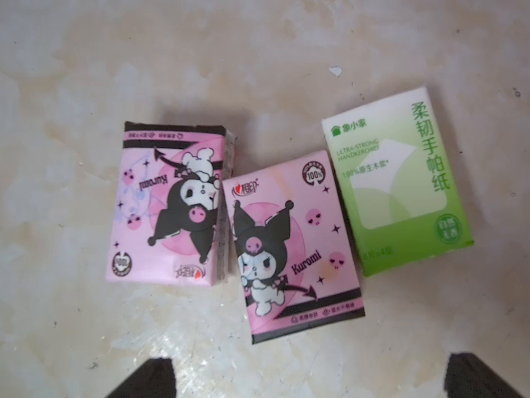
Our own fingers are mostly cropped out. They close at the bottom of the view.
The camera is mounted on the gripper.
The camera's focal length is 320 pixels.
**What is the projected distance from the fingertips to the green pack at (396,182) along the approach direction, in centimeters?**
7.7 cm

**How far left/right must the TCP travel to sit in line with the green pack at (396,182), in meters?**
right: 0.042 m

